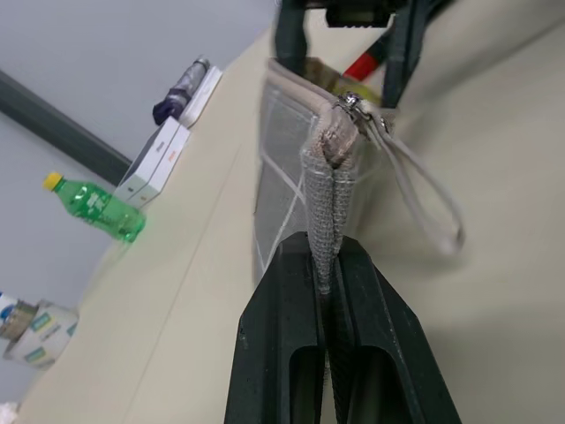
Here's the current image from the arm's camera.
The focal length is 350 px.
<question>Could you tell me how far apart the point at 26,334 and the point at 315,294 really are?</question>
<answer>57.1 centimeters.</answer>
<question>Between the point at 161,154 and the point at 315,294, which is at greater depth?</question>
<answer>The point at 161,154.</answer>
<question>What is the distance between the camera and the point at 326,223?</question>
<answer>7.2 centimeters.</answer>
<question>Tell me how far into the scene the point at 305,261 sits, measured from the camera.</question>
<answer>7.3 centimeters.</answer>
